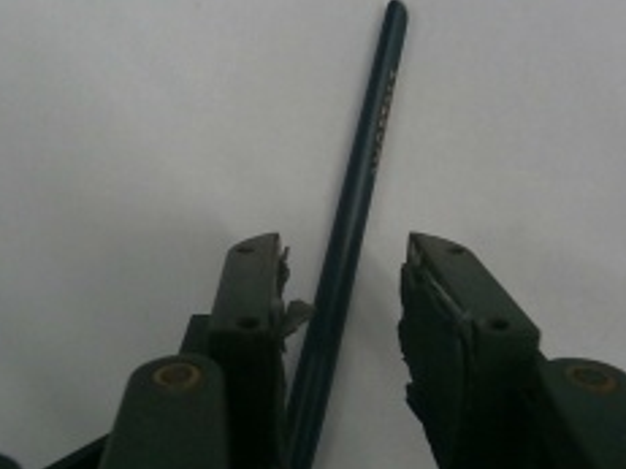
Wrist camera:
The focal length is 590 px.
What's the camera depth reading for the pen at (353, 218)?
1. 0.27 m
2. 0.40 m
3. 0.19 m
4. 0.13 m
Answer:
4. 0.13 m
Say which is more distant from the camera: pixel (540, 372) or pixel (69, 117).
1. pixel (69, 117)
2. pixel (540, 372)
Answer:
1. pixel (69, 117)
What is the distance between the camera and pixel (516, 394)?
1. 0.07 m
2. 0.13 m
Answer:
1. 0.07 m
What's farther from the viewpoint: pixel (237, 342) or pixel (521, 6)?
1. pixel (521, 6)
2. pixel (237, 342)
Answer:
1. pixel (521, 6)
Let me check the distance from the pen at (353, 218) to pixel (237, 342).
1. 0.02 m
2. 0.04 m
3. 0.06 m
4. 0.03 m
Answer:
3. 0.06 m
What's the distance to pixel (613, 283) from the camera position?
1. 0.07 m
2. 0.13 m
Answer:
2. 0.13 m
